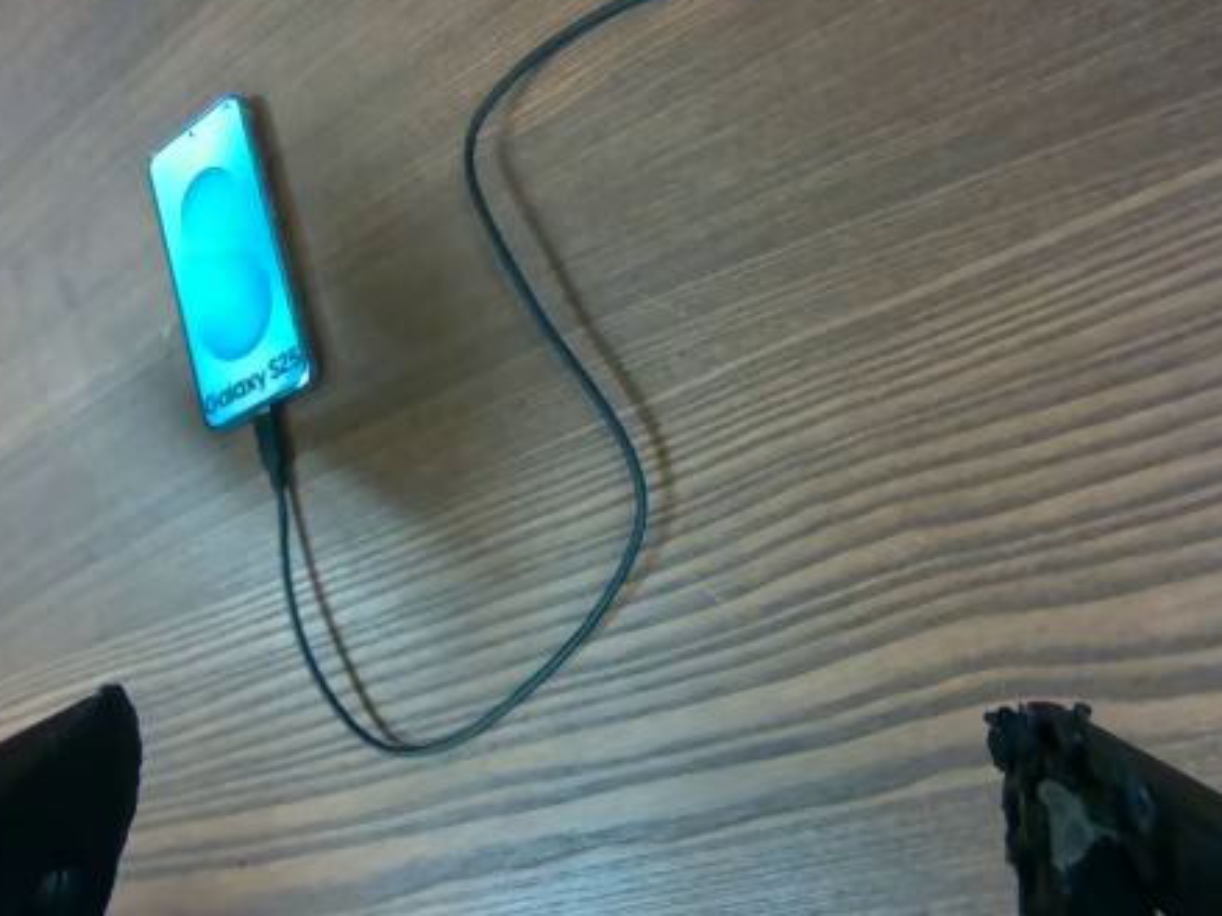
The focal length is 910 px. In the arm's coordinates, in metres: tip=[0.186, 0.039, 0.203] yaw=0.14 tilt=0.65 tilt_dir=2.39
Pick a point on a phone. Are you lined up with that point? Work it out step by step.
Phone: pixel (207, 168)
Where the gripper would land if it went straight down: (866, 559)
Gap right in the picture ≈ -0.294 m
Gap up in the picture ≈ 0.167 m
Picture right, in the arm's axes = (cos(yaw), sin(yaw)) = (cos(0.14), sin(0.14)) = (0.990, 0.140)
Picture up, in the arm's axes = (-sin(yaw), cos(yaw)) = (-0.140, 0.990)
Move = gap right * picture right + gap up * picture up = -0.294 * (0.990, 0.140) + 0.167 * (-0.140, 0.990) = (-0.314, 0.124) m
New position = tip + move = (0.186, 0.039) + (-0.314, 0.124) = (-0.128, 0.163) m
Distance to move = sqrt((-0.314)^2 + 0.124^2) = 0.338 m
Lined up (within 0.02 m)? 0.338 >= 0.02, so no
